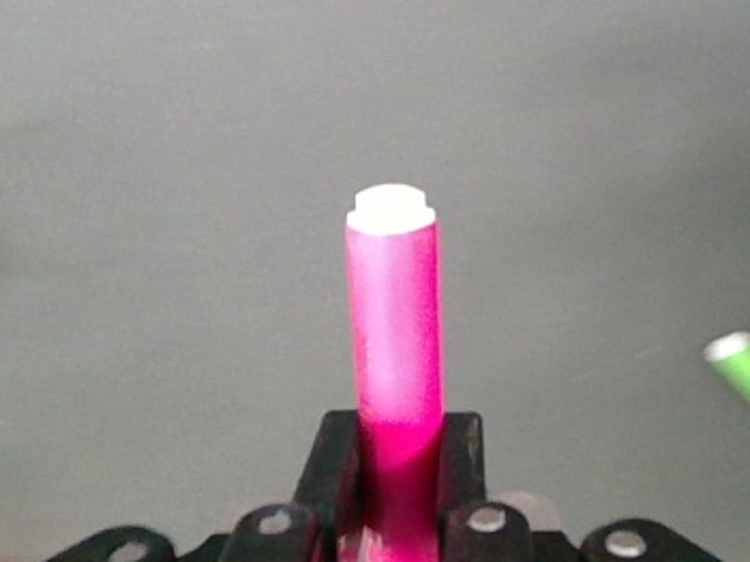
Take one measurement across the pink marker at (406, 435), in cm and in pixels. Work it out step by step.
Physical size ≈ 1.4 cm
Opposite edges: (364, 437), (443, 435)
Size in pixels = sqrt((443 - 364)^2 + (437 - 435)^2) = 79 px
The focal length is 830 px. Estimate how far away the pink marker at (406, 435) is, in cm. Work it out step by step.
Distance = focal length * physical size / size in pixels = 830 * 1.4 / 79 = 14.7 cm
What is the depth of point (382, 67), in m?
0.425
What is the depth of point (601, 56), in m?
0.419
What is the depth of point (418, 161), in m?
0.439
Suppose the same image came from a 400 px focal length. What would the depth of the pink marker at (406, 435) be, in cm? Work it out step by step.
Distance = focal length * physical size / size in pixels = 400 * 1.4 / 79 = 7.1 cm
